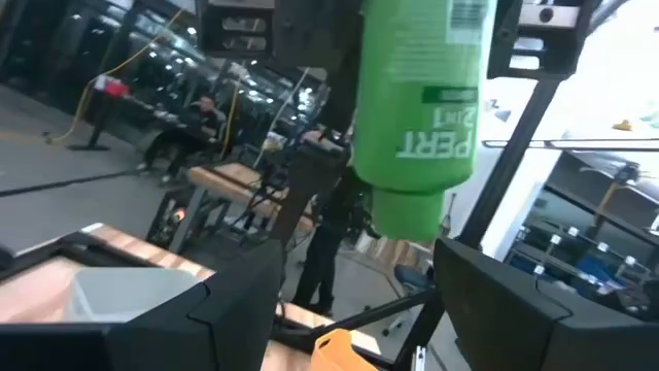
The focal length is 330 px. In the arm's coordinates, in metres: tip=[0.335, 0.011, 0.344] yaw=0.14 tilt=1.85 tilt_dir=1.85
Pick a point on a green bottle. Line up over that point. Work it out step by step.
Green bottle: pixel (426, 35)
Where the gripper would land: (362, 246)
Error right in the picture ≈ -0.012 m, after correcting for the viewing angle (in raw pixels, the point is right of the landing spot)
Error up in the picture ≈ -0.016 m, after correcting for the viewing angle (in raw pixels, the point is above the landing spot)
Picture right, in the arm's axes = (cos(yaw), sin(yaw)) = (cos(0.14), sin(0.14)) = (0.990, 0.140)
Picture up, in the arm's axes = (-sin(yaw), cos(yaw)) = (-0.140, 0.990)
Move = error right × picture right + error up × picture up = -0.012 × (0.990, 0.140) + (-0.016) × (-0.140, 0.990) = (-0.010, -0.018) m
Goal = tip + move = (0.335, 0.011) + (-0.010, -0.018) = (0.325, -0.007) m
Length of the move = √((-0.010)² + (-0.018)²) = 0.021 m
Lined up before moving (within 0.02 m)? 0.021 ≥ 0.02, so no
